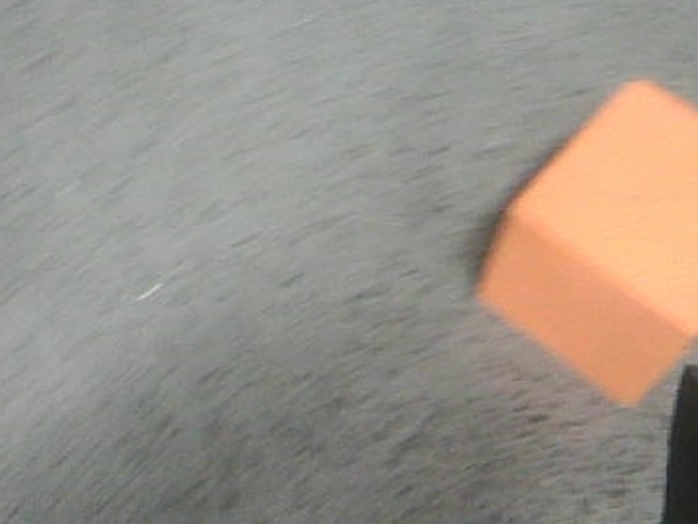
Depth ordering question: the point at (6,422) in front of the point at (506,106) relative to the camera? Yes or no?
yes
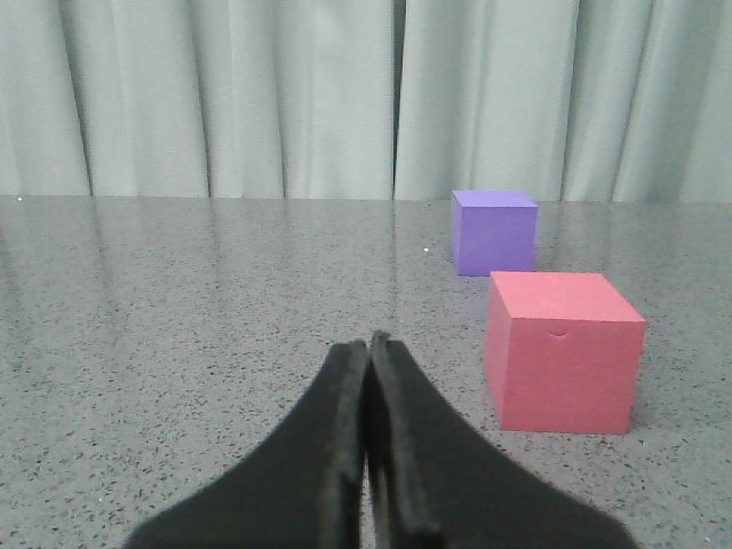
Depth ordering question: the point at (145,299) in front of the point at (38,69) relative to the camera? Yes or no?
yes
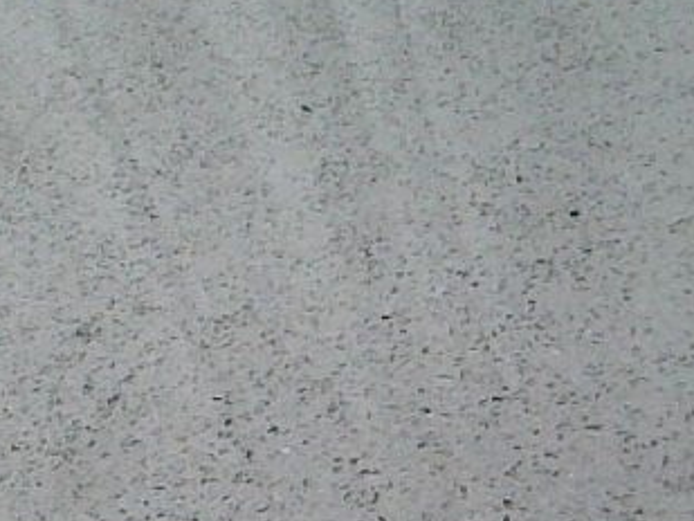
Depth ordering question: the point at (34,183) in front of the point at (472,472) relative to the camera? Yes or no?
no
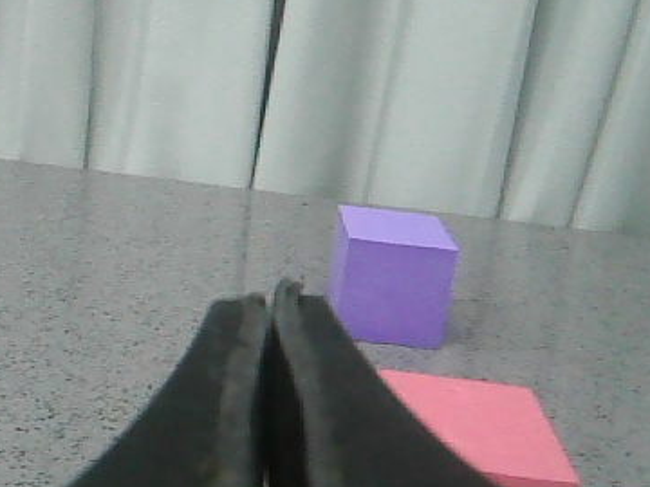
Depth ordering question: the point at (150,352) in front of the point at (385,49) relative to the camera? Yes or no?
yes
